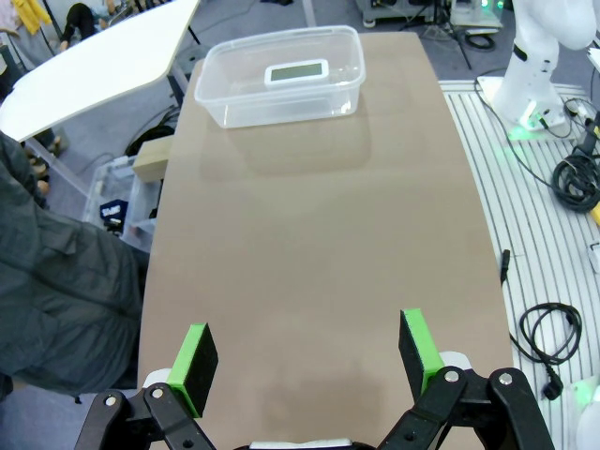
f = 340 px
What's the distance from my viewpoint to the spot at pixel x=408, y=52?
(1) 72 cm
(2) 33 cm
(1) 72 cm
Range to the bare white clock seen at x=296, y=71?
(1) 44 cm
(2) 68 cm
(2) 68 cm
How far does the spot at pixel x=418, y=173 lie from the point of view of this shot?
(1) 58 cm
(2) 31 cm
(3) 106 cm
(4) 17 cm
(1) 58 cm
Give me the depth of the spot at pixel x=491, y=100.
(1) 78 cm
(2) 45 cm
(3) 26 cm
(4) 15 cm
(1) 78 cm
Which sits further from the lens, the spot at pixel x=429, y=241 or the spot at pixel x=198, y=55?
(1) the spot at pixel x=429, y=241
(2) the spot at pixel x=198, y=55
(2) the spot at pixel x=198, y=55
